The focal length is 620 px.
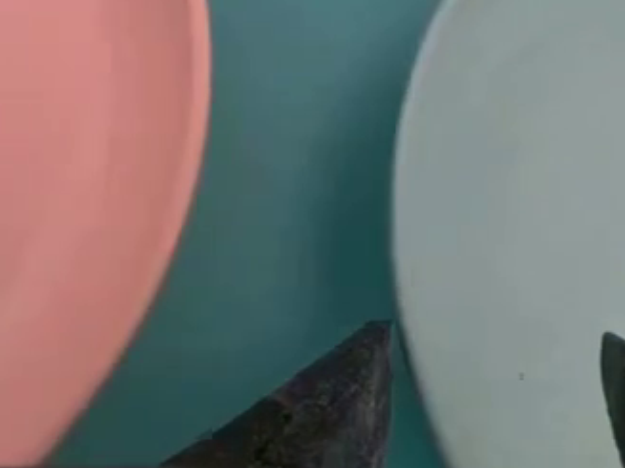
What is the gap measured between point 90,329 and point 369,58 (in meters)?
0.09

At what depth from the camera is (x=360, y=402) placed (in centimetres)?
7.9

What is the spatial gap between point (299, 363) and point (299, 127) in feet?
0.17

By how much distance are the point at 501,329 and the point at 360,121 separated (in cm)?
5.9

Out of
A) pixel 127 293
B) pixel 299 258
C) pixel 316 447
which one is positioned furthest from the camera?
pixel 299 258

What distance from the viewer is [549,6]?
0.491ft

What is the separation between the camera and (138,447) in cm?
12.1

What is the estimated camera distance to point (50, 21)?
125mm

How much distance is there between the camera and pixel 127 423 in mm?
122

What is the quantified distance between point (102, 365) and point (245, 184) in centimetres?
5.1

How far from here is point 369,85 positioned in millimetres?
148

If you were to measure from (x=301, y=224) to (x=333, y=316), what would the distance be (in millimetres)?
21

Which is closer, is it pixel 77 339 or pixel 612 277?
pixel 77 339

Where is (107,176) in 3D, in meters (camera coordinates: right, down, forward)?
(-0.035, -0.010, 0.118)

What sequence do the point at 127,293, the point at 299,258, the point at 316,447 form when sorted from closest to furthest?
the point at 316,447, the point at 127,293, the point at 299,258

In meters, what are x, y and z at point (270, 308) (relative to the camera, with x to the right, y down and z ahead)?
(-0.008, 0.015, 0.132)

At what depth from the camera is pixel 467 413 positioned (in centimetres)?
12.9

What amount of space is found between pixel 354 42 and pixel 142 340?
0.269ft

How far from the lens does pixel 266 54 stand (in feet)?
0.47

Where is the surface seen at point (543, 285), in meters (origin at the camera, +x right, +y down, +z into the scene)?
(0.057, 0.013, 0.147)

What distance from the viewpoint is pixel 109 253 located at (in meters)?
0.11

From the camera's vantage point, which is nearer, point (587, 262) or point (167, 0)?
point (167, 0)

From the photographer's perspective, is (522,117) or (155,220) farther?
(522,117)
